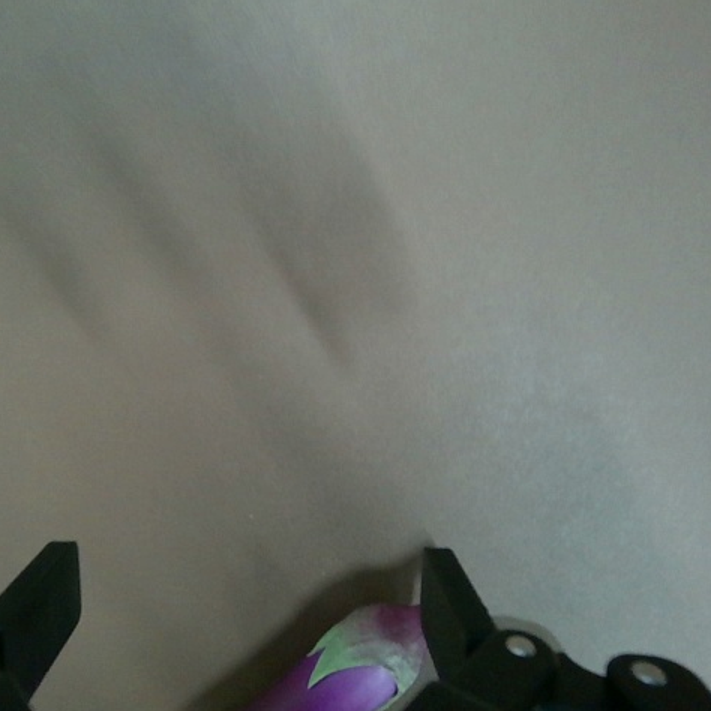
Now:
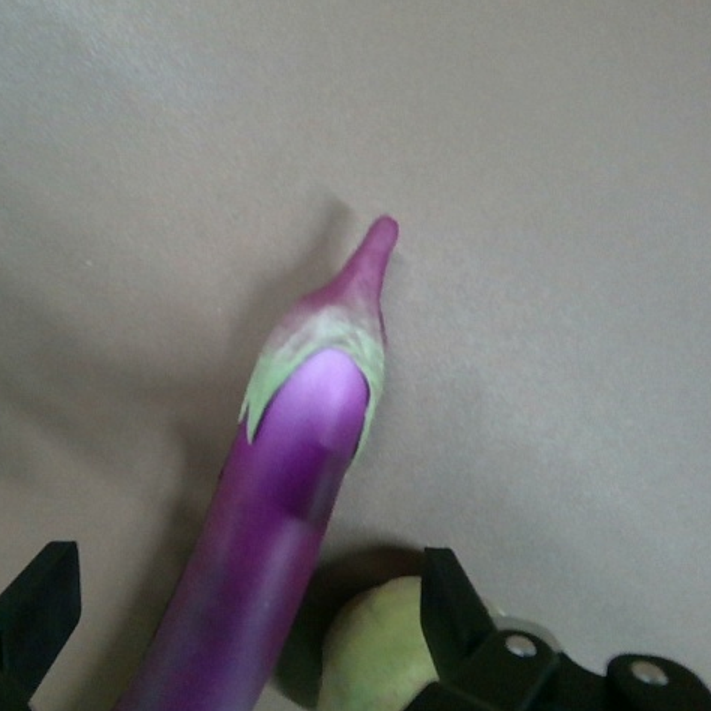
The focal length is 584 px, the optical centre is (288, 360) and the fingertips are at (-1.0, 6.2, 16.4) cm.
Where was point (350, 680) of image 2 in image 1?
out of view
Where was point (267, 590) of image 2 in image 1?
out of view
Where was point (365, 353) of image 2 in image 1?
[403, 677]
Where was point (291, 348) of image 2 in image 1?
[358, 652]
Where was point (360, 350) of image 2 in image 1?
[401, 675]
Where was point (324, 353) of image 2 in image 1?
[377, 668]
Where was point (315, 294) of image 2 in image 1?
[387, 621]
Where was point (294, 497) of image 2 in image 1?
out of view
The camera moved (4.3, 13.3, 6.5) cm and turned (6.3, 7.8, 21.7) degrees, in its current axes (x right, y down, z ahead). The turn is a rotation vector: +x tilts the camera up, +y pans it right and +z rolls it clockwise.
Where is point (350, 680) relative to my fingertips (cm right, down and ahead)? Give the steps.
Same point in image 1: out of view, so can't triangulate
Estimated depth: about 17.9 cm
Right of the camera = (x - centre x) * depth / focal length = (350 - 288) * 17.9 / 584 = 1.9 cm
Down from the camera = (y - centre y) * depth / focal length = (680 - 360) * 17.9 / 584 = 9.8 cm
Offset = (right, down, depth) - fingertips = (1.9, 9.8, 17.9) - (-1.0, 6.2, 16.4) = (2.9, 3.6, 1.5) cm
Would closing now pinch that exact spot? no
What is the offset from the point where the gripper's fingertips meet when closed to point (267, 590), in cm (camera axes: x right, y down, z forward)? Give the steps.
Same point in image 1: out of view, so can't triangulate
Estimated depth: about 16.9 cm
Right of the camera = (x - centre x) * depth / focal length = (267 - 288) * 16.9 / 584 = -0.6 cm
Down from the camera = (y - centre y) * depth / focal length = (590 - 360) * 16.9 / 584 = 6.7 cm
Offset = (right, down, depth) - fingertips = (-0.6, 6.7, 16.9) - (-1.0, 6.2, 16.4) = (0.4, 0.5, 0.5) cm
Would closing now pinch that exact spot? yes
